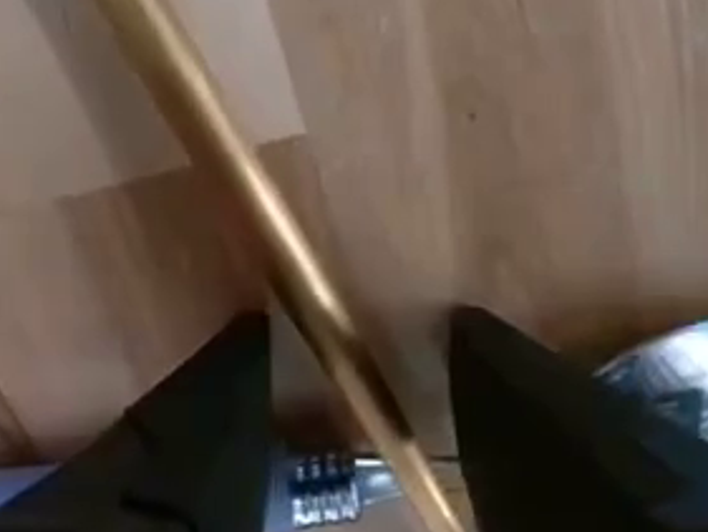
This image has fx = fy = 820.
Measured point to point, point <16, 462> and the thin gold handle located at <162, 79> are 0.059 m apart.
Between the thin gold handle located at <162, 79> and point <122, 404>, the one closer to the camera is the thin gold handle located at <162, 79>.
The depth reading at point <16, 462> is 0.112 m.
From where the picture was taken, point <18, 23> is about 0.086 m away.
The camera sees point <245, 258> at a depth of 0.101 m.
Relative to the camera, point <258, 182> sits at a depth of 0.095 m.
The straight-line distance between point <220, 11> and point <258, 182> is 0.020 m.
